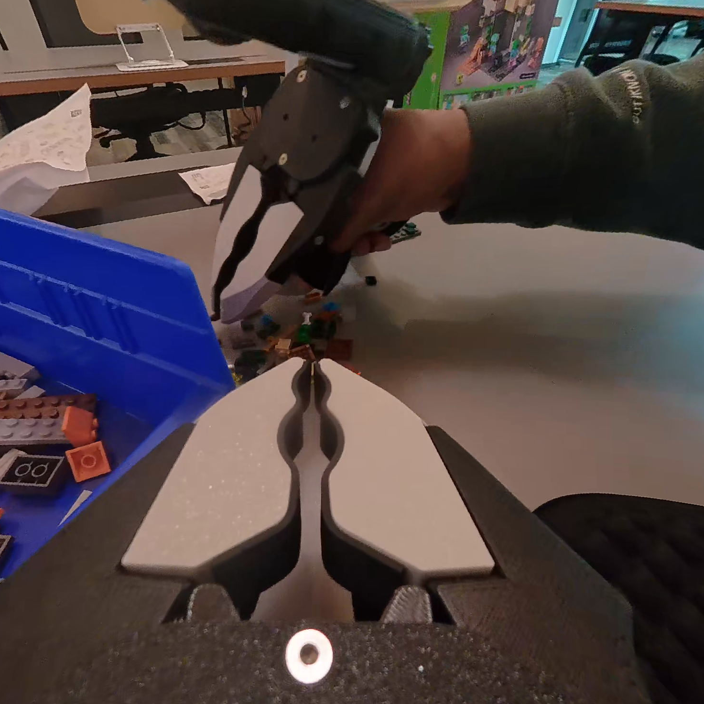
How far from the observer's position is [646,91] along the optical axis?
0.753ft

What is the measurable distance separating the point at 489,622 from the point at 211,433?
0.07m

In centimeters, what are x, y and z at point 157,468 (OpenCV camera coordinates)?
(-4.1, 2.5, 7.6)

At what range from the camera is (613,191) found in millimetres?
247

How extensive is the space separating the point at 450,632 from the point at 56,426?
0.22 meters

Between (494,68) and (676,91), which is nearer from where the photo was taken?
(676,91)

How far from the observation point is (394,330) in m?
0.28

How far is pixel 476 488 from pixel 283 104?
226 millimetres

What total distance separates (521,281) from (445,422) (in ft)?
0.58

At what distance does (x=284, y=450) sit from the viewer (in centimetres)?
8.9

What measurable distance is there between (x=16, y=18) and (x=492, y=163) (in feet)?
17.43

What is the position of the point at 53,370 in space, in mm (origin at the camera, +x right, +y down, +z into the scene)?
(-179, 12, 213)

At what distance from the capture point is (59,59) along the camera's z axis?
143.7 cm

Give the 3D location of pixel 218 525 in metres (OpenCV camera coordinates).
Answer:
(-0.024, 0.032, 0.065)

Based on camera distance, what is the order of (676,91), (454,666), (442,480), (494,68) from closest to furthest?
(454,666) → (442,480) → (676,91) → (494,68)

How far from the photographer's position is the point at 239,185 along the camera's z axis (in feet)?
0.81

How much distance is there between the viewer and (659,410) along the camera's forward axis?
237 mm

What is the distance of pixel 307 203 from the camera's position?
21.1 cm

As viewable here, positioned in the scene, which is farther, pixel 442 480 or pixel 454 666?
pixel 442 480

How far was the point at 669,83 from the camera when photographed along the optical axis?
228mm

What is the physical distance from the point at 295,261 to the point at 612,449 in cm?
19.8

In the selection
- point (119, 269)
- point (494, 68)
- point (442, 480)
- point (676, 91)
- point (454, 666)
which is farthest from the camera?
point (494, 68)

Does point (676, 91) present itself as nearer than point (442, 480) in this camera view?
No
